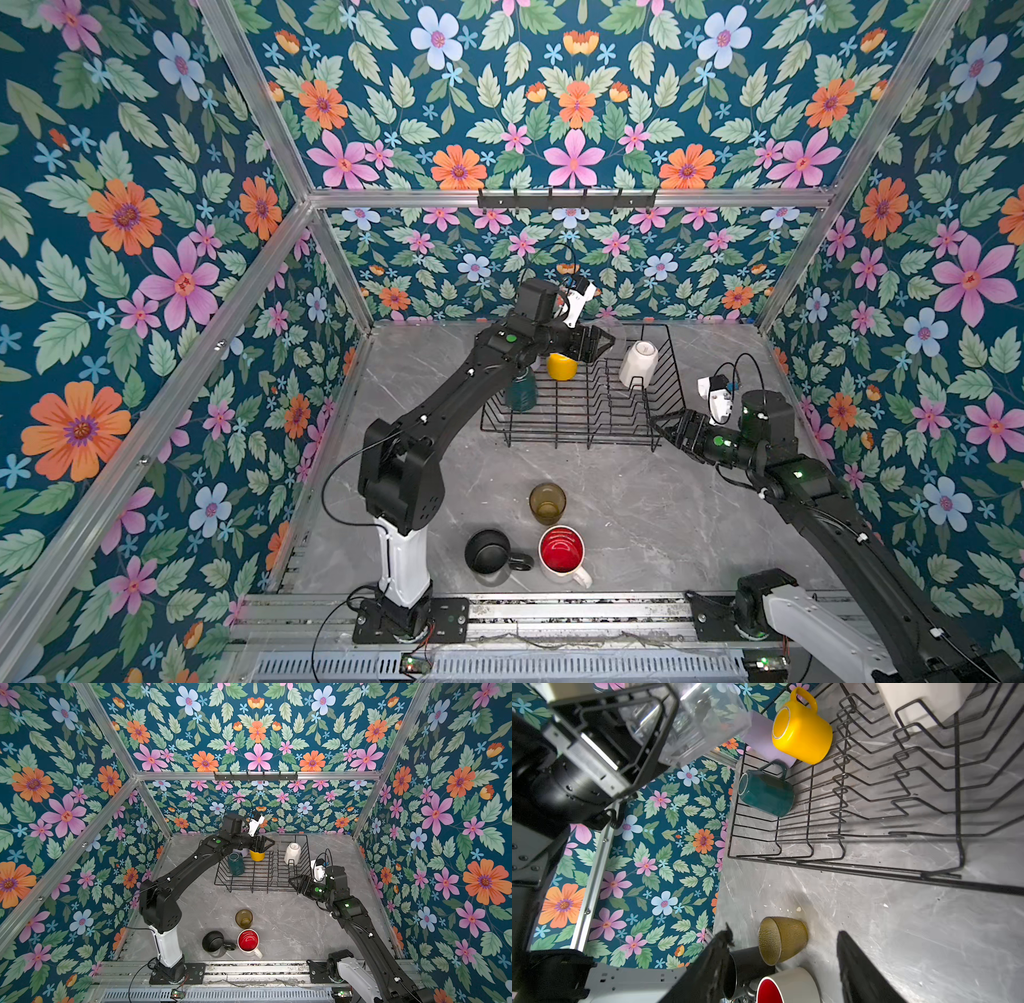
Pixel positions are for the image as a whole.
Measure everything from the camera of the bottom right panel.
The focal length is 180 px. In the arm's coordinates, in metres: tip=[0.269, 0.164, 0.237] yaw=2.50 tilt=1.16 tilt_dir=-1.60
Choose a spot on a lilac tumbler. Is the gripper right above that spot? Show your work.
Lilac tumbler: pixel (764, 738)
Spot straight below the gripper: (778, 939)
Offset right in the image ≈ -0.161 m
Offset up in the image ≈ 0.346 m
Image right, in the arm's axes = (cos(yaw), sin(yaw)) = (cos(2.50), sin(2.50)) = (-0.801, 0.598)
Image up, in the arm's axes = (-sin(yaw), cos(yaw)) = (-0.598, -0.801)
Move = offset right × image right + offset up × image up = -0.161 × (-0.801, 0.598) + 0.346 × (-0.598, -0.801) = (-0.078, -0.373) m
New position = tip + move = (0.269, 0.164) + (-0.078, -0.373) = (0.191, -0.209) m
Length of the move = √((-0.078)² + (-0.373)²) = 0.381 m
Lined up (within 0.02 m)? 0.381 ≥ 0.02, so no
